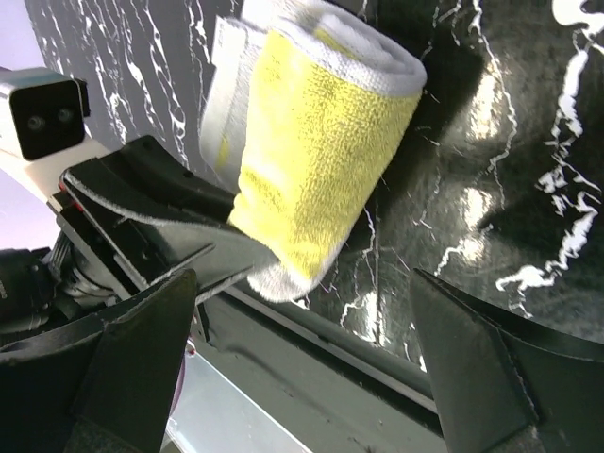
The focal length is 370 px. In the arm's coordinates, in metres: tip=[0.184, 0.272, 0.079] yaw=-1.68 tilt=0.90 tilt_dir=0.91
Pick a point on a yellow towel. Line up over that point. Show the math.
Yellow towel: pixel (336, 87)
Spot straight below the gripper: (397, 228)
Offset right in the picture ~ -0.004 m
Offset up in the picture ~ 0.071 m
Picture right, in the arm's axes = (cos(yaw), sin(yaw)) = (cos(-1.68), sin(-1.68)) = (-0.109, -0.994)
Picture up, in the arm's axes = (-sin(yaw), cos(yaw)) = (0.994, -0.109)
Move = offset right * picture right + offset up * picture up = -0.004 * (-0.109, -0.994) + 0.071 * (0.994, -0.109) = (0.071, -0.004) m
Target = tip + move = (0.184, 0.272) + (0.071, -0.004) = (0.255, 0.268) m
Distance to move = sqrt(0.071**2 + (-0.004)**2) = 0.071 m
Lined up before moving (within 0.02 m)? 0.071 >= 0.02, so no
